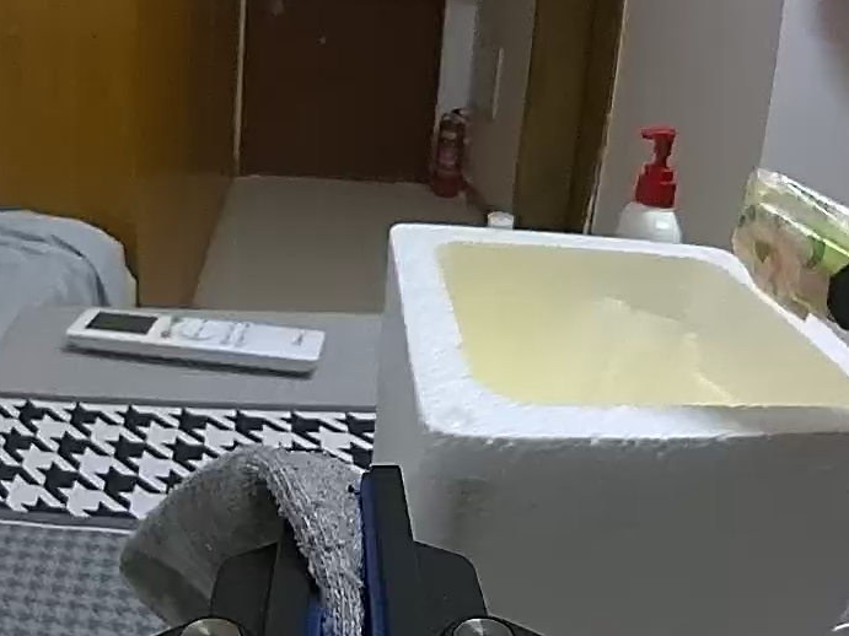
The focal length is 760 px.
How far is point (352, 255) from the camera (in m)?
2.979
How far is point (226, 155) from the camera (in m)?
3.332
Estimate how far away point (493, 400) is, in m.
0.199
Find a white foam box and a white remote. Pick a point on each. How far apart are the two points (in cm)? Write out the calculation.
White foam box: at (666, 472), depth ≈ 18.7 cm
White remote: at (236, 345), depth ≈ 54.7 cm
Gap in the image plane ≈ 16.4 cm
Depth gap = 54.7 - 18.7 = 36.0 cm
Distance = √(gap in the image plane² + depth gap²) = √(16.4² + 36.0²) = 39.6 cm
